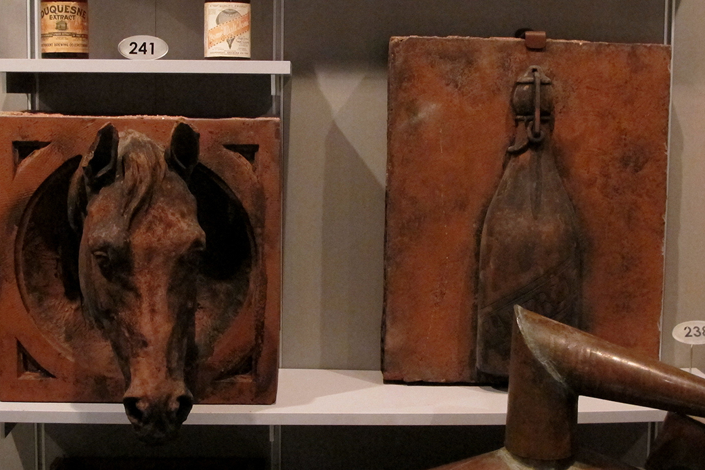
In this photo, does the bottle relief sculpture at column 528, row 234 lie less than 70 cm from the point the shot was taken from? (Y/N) N
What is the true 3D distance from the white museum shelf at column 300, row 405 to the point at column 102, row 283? 35 cm
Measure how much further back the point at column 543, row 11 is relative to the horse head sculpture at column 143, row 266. 36 cm
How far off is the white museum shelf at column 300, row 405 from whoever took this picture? 168 cm
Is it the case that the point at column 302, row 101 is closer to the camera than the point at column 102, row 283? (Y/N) N
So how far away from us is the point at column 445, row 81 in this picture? 174 cm
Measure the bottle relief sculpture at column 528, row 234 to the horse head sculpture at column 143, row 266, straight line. 53 cm
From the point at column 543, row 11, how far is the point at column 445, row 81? 21 cm
